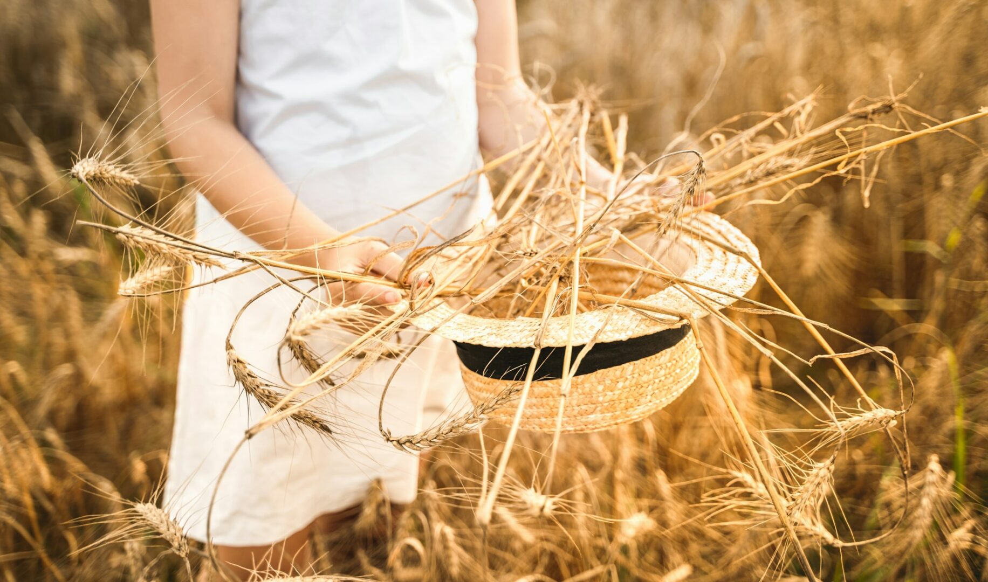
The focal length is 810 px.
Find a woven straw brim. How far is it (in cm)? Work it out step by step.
Location: (622, 321)
Opposite edges: (420, 327), (758, 260)
Size in pixels = √((758 - 420)² + (327 - 260)²) = 345 px
Actual size ≈ 29.4 cm
Depth = focal length · actual size / size in pixels = 810 · 29.4 / 345 = 69.0 cm
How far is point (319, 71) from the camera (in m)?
0.868
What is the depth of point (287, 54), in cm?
85.3
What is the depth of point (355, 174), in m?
0.906
